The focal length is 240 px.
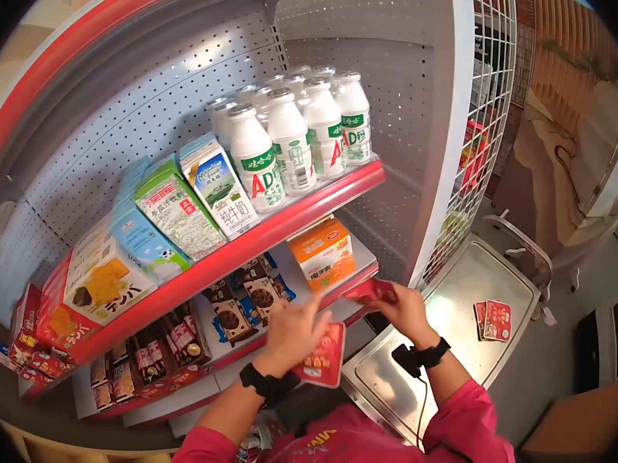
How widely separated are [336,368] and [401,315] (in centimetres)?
13.5

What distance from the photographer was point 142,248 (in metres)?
0.233

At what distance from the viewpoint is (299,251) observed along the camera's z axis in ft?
1.585

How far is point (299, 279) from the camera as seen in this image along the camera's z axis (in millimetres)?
607

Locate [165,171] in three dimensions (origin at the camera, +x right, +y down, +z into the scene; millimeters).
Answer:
(-144, -62, 202)

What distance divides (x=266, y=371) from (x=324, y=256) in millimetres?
265

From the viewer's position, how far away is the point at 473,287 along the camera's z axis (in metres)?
0.649

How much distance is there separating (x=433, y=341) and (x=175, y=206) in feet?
1.357

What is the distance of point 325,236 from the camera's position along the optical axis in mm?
497

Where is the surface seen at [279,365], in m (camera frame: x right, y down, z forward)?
(-0.042, 0.186, 0.291)

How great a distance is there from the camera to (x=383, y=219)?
67.5 cm

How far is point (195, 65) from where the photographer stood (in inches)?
13.43

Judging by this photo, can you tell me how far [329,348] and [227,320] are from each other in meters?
0.280

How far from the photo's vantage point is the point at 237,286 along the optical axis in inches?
24.07

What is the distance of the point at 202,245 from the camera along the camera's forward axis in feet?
0.919

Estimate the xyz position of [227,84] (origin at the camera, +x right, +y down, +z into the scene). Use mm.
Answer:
(-171, -310, 408)
